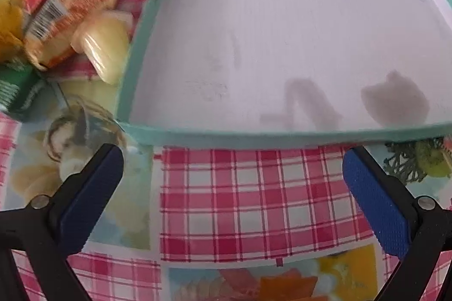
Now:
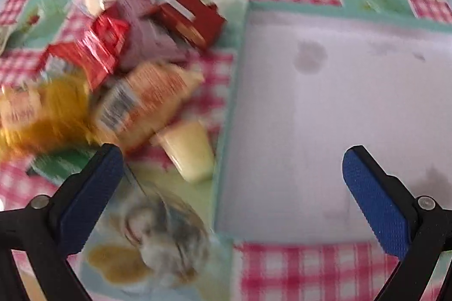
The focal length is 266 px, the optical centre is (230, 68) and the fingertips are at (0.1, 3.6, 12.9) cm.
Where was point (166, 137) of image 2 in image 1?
[85, 37]
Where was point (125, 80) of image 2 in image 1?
out of view
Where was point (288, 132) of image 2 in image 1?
[217, 33]
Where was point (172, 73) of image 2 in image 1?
out of view
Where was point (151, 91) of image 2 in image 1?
[78, 1]
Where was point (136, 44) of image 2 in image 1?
out of view
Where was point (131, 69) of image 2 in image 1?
out of view
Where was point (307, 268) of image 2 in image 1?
[242, 180]
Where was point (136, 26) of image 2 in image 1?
out of view
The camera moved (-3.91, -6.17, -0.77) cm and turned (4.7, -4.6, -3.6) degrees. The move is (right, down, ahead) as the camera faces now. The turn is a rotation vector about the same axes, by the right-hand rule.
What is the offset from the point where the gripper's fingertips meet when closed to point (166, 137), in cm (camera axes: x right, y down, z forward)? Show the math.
In image 1: (85, 37)
Lens distortion: too large to triangulate
Estimated depth ≈ 17.3 cm
Right of the camera ≈ -4.4 cm
Down from the camera ≈ 4.7 cm
Offset = (right, down, depth) - fingertips = (-4.4, 4.7, 17.3) - (0.1, 3.6, 12.9) = (-4.5, 1.1, 4.4) cm
Between the fingers? no
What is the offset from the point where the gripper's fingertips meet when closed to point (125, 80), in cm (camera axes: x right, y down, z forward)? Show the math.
In image 1: out of view, so can't triangulate
Estimated depth ≈ 19.6 cm
Right of the camera ≈ -8.2 cm
Down from the camera ≈ 0.9 cm
Offset = (right, down, depth) - fingertips = (-8.2, 0.9, 19.6) - (0.1, 3.6, 12.9) = (-8.3, -2.7, 6.7) cm
Between the fingers? no
